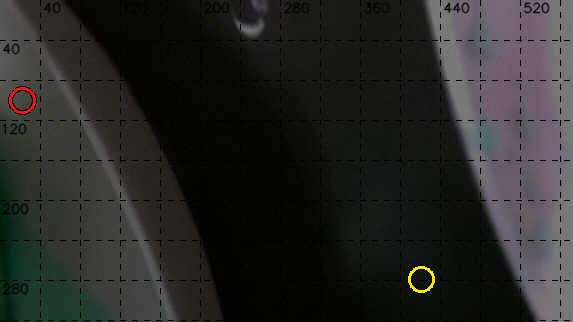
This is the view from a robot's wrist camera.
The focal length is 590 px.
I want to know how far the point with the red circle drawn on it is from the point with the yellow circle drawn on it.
Looks like 72 mm.
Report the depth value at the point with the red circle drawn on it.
The point with the red circle drawn on it sits about 99 mm away.
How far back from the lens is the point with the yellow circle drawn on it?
80 mm or so.
